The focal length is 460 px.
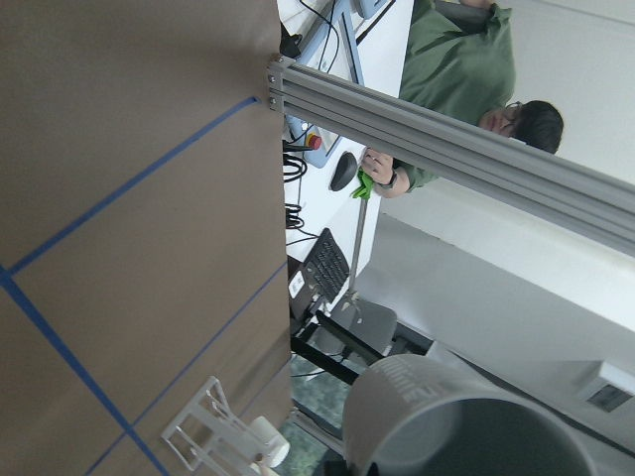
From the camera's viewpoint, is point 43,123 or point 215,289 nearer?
point 43,123

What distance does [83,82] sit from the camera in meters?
0.390

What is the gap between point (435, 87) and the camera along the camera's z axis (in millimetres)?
1535

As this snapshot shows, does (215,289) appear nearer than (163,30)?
No

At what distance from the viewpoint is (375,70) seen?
1.210 metres

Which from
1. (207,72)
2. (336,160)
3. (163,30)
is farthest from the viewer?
(336,160)

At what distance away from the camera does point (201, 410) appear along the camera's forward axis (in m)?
0.839

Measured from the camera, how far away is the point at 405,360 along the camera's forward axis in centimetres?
22.0

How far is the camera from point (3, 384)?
19.30 inches

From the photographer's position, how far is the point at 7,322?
1.485 ft

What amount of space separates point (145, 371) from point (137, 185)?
0.351 meters

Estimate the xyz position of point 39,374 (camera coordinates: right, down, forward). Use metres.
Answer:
(-0.319, 0.153, 0.526)

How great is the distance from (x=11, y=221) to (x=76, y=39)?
0.168 m

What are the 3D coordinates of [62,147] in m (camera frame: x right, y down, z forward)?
(-0.226, -0.083, 0.407)

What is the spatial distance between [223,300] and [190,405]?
0.208 m

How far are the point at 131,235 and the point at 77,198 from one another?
4.22 inches

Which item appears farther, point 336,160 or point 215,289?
point 336,160

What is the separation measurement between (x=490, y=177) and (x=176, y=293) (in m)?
0.464

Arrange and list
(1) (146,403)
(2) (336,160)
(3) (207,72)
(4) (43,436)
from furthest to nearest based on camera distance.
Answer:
(2) (336,160) → (1) (146,403) → (4) (43,436) → (3) (207,72)

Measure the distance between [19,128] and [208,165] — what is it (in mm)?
264

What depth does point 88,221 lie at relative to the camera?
484 mm

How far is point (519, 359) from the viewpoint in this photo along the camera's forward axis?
2422 millimetres

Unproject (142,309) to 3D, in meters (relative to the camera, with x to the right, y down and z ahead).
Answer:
(-0.243, 0.096, 0.637)
